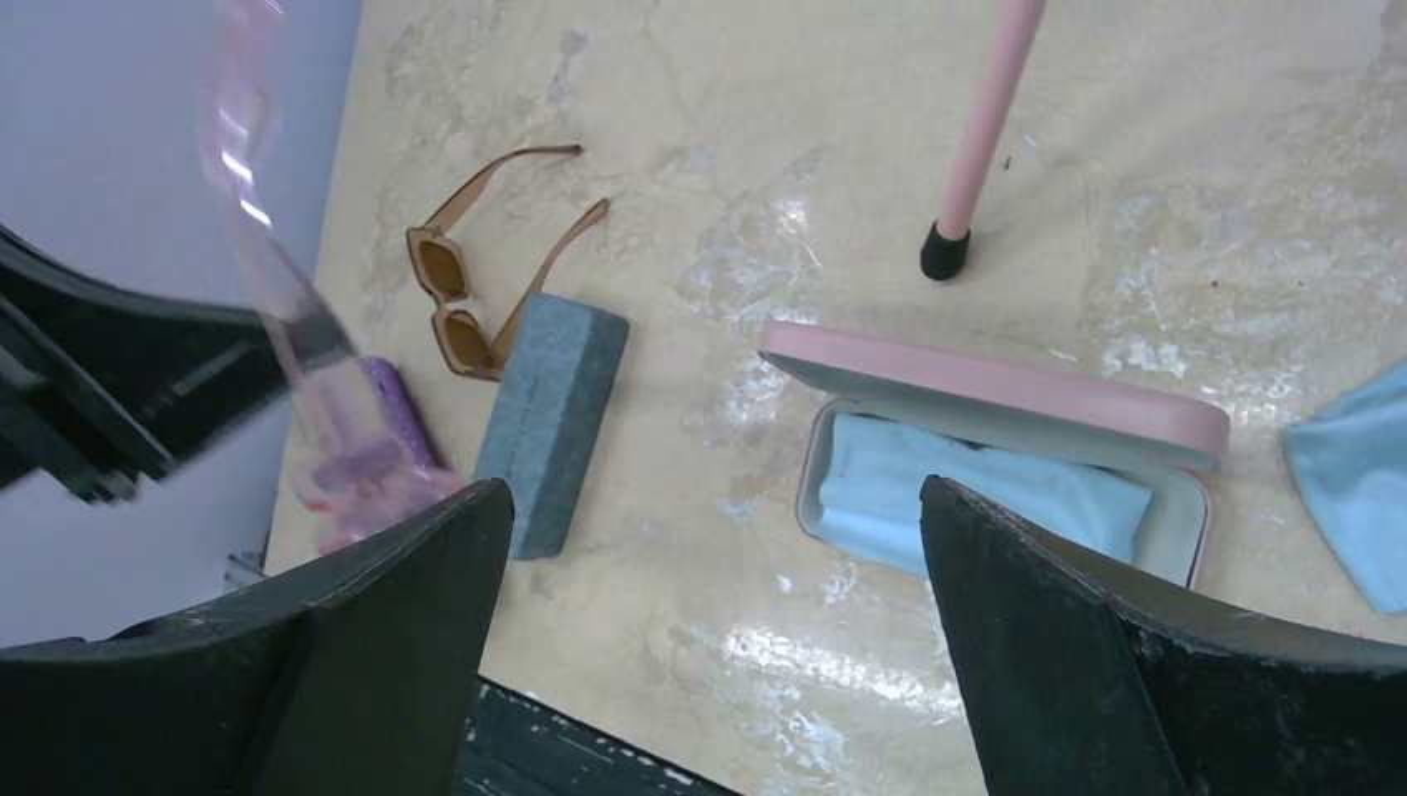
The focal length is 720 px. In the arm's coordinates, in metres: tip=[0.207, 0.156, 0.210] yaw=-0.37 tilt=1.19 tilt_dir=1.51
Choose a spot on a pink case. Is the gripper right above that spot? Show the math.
Pink case: at (1140, 431)
Where the gripper would land: (998, 570)
Offset right in the image ≈ 0.069 m
Offset up in the image ≈ 0.033 m
Image right, in the arm's axes = (cos(yaw), sin(yaw)) = (cos(-0.37), sin(-0.37)) = (0.932, -0.362)
Image up, in the arm's axes = (-sin(yaw), cos(yaw)) = (0.362, 0.932)
Move = offset right × image right + offset up × image up = 0.069 × (0.932, -0.362) + 0.033 × (0.362, 0.932) = (0.076, 0.006) m
Target = tip + move = (0.207, 0.156) + (0.076, 0.006) = (0.283, 0.162) m
Length of the move = √(0.076² + 0.006²) = 0.076 m
Lined up (within 0.02 m)? 0.076 ≥ 0.02, so no
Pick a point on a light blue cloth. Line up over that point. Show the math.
Light blue cloth: at (1346, 448)
Where the gripper would land: (998, 570)
Offset right in the image ≈ 0.119 m
Offset up in the image ≈ 0.033 m
Image right, in the arm's axes = (cos(yaw), sin(yaw)) = (cos(-0.37), sin(-0.37)) = (0.932, -0.362)
Image up, in the arm's axes = (-sin(yaw), cos(yaw)) = (0.362, 0.932)
Move = offset right × image right + offset up × image up = 0.119 × (0.932, -0.362) + 0.033 × (0.362, 0.932) = (0.123, -0.012) m
Target = tip + move = (0.207, 0.156) + (0.123, -0.012) = (0.330, 0.144) m
Length of the move = √(0.123² + (-0.012)²) = 0.124 m
Already lined up (within 0.02 m)? 0.124 ≥ 0.02, so no
